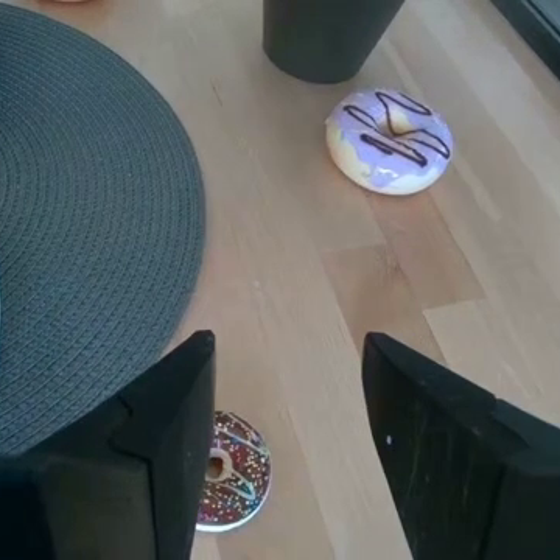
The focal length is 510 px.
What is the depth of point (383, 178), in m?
0.314
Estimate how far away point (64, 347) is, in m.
0.242
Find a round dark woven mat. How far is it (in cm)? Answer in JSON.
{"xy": [108, 170], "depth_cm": 30.4}
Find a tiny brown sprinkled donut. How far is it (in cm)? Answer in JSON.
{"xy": [235, 464], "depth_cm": 21.1}
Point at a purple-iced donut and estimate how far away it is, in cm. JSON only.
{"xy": [391, 137], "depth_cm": 32.1}
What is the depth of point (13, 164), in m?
0.295
